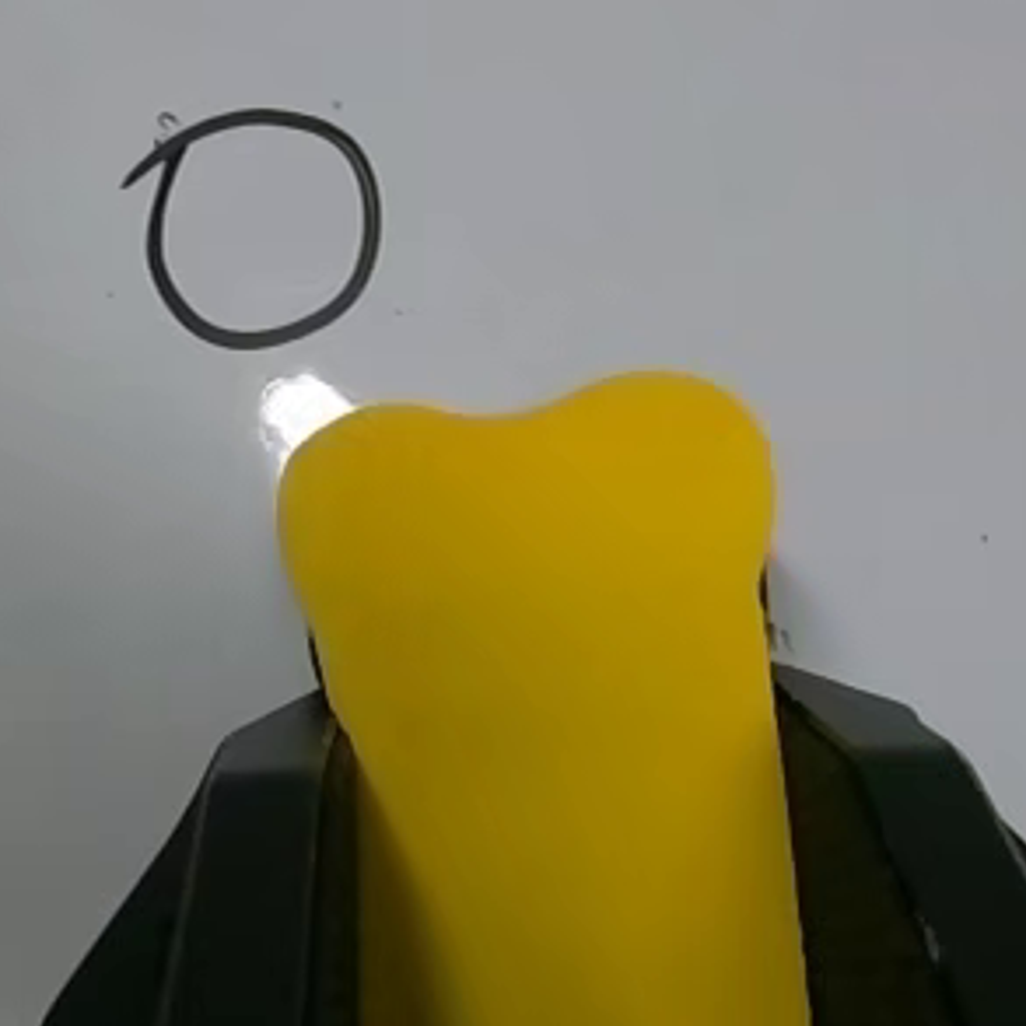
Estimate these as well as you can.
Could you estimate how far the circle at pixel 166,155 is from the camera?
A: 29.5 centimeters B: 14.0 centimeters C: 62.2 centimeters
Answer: B
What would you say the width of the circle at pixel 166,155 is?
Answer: 2.3 centimeters
